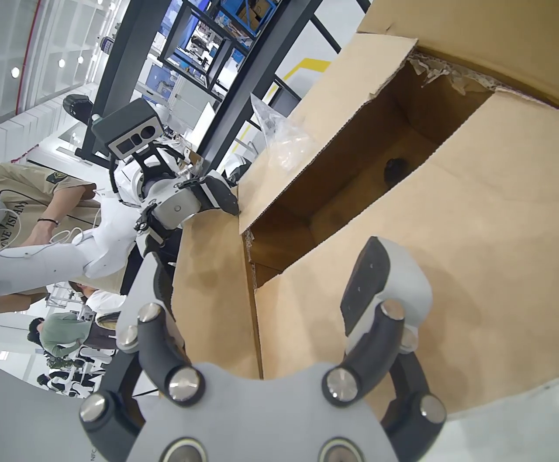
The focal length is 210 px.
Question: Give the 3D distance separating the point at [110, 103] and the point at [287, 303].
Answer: 70.4 cm

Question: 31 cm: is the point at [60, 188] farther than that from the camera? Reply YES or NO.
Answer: YES

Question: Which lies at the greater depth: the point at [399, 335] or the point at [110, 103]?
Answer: The point at [110, 103]

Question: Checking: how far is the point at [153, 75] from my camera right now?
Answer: 295.2 cm

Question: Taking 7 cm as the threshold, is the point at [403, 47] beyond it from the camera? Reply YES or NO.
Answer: YES

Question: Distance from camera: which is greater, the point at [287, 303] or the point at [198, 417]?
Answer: The point at [287, 303]

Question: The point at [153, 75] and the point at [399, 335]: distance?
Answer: 411.7 cm

